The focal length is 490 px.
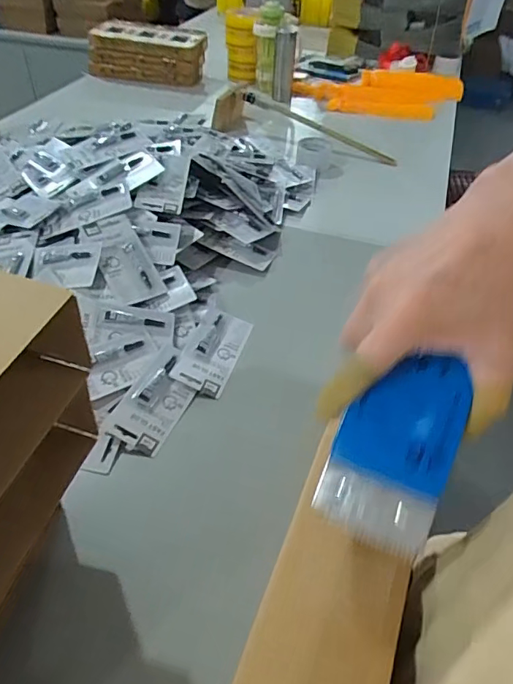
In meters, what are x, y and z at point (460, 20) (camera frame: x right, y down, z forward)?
(0.771, -1.216, 1.852)

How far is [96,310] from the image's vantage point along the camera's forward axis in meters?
0.708

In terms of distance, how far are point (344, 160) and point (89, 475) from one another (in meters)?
0.971

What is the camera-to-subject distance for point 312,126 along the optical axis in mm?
1273

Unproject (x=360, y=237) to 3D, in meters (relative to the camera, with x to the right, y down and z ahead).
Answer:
(0.253, -0.254, 1.187)

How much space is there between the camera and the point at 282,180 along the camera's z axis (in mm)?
1081

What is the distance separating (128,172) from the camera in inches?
33.66

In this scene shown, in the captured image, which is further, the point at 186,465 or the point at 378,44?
the point at 378,44

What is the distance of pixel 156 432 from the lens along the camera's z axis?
63.5 cm

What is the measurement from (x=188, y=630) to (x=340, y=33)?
207.0 cm

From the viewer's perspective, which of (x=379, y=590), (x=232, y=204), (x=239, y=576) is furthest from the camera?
(x=232, y=204)

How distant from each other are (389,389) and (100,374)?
47.6 centimetres

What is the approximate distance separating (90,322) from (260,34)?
123.5 centimetres

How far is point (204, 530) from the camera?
573mm

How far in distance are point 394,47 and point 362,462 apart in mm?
1995

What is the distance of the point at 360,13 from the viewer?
6.121 feet

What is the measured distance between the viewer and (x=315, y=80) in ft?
5.425

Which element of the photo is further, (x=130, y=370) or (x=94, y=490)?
(x=130, y=370)

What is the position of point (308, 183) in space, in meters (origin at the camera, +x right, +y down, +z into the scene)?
(0.117, -0.359, 1.111)

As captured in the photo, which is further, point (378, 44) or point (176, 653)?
point (378, 44)

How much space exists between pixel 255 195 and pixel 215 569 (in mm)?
702

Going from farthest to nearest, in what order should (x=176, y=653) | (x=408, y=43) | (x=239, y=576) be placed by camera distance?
(x=408, y=43), (x=239, y=576), (x=176, y=653)

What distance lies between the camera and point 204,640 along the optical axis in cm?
48.7
